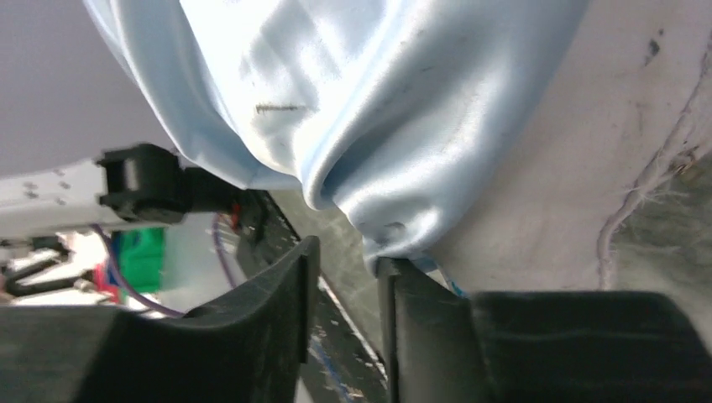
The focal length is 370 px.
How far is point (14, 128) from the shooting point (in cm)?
57.0

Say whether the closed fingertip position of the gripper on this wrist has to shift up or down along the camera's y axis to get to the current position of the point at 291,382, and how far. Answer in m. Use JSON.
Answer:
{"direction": "down", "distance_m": 0.026}

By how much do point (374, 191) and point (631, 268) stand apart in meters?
0.140

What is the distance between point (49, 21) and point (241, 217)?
409mm

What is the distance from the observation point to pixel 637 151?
0.486 feet

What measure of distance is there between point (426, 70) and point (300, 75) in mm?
38

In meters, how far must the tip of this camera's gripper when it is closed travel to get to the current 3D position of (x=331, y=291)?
0.210

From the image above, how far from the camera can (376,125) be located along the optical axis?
9.4cm

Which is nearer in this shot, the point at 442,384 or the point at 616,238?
the point at 442,384

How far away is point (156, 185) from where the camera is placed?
0.406 metres

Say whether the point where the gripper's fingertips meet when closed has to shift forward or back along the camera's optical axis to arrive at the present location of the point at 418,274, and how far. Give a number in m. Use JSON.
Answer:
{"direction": "back", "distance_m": 0.052}

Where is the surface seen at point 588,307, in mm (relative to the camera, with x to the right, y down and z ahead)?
(21, 10, 33)

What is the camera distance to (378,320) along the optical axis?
301 millimetres

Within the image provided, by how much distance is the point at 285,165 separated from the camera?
127 millimetres

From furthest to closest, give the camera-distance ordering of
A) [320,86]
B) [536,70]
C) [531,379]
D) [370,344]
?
[370,344] > [320,86] > [536,70] > [531,379]

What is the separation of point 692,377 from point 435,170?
0.066 meters

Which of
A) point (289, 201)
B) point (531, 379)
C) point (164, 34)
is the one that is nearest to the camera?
point (531, 379)

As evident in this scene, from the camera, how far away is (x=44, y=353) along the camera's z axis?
0.031m

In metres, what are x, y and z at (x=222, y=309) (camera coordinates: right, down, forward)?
(-0.028, 0.022, 0.073)

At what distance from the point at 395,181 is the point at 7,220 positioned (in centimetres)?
44.9

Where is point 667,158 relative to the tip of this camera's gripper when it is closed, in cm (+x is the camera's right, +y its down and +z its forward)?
(13.5, -3.6, 0.3)

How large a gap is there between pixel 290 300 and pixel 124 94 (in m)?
0.700

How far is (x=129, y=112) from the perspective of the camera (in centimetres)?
64.8

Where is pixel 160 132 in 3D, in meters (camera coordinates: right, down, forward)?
(-0.390, -0.130, 0.698)

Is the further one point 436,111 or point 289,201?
point 289,201

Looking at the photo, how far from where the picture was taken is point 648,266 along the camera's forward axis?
0.162 meters

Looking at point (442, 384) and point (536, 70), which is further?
point (536, 70)
